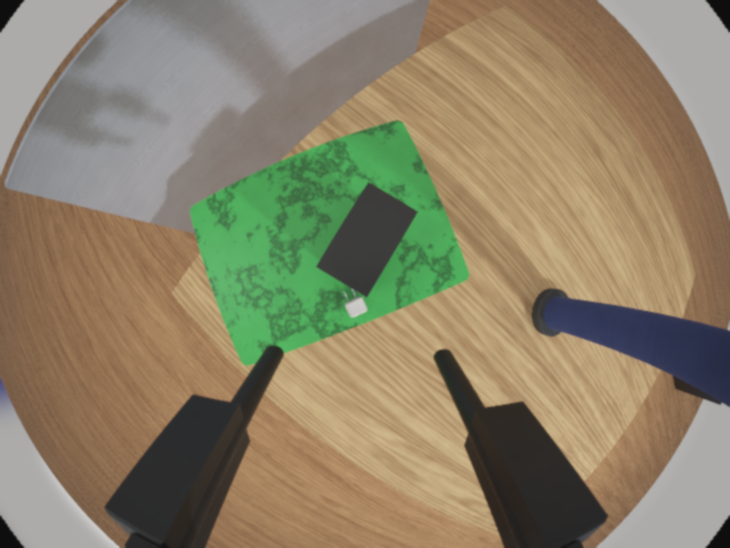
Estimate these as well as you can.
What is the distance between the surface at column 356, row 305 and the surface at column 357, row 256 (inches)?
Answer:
Roughly 5.5 in.
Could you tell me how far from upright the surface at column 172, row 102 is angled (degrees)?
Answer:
Roughly 0°.
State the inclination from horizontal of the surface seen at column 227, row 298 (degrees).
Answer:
Roughly 0°.
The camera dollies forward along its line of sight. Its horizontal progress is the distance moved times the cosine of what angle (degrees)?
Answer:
Roughly 88°.
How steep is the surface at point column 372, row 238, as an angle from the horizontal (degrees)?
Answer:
Roughly 0°.
